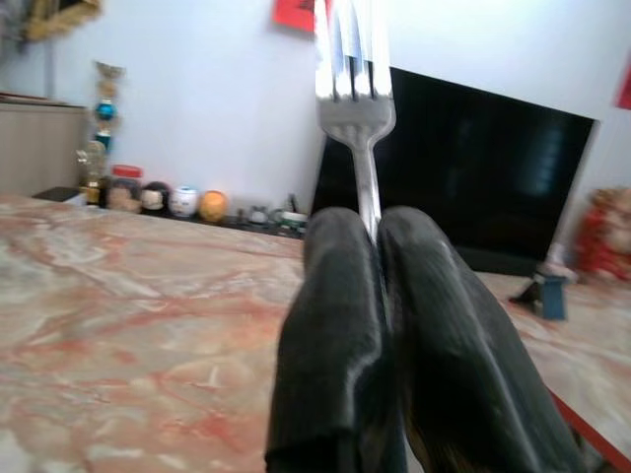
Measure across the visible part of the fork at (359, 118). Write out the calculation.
Physical size ~ 2.2 cm
Edges: (320, 123), (395, 115)
Size in pixels = sqrt((395 - 320)**2 + (123 - 115)**2) = 75 px
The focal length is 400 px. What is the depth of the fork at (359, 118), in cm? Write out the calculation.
Distance = focal length * physical size / size in pixels = 400 * 2.2 / 75 = 11.7 cm
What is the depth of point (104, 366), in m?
0.365
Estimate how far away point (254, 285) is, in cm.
60.7
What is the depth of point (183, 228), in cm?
83.8
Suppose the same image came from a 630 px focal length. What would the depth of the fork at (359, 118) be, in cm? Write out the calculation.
Distance = focal length * physical size / size in pixels = 630 * 2.2 / 75 = 18.5 cm
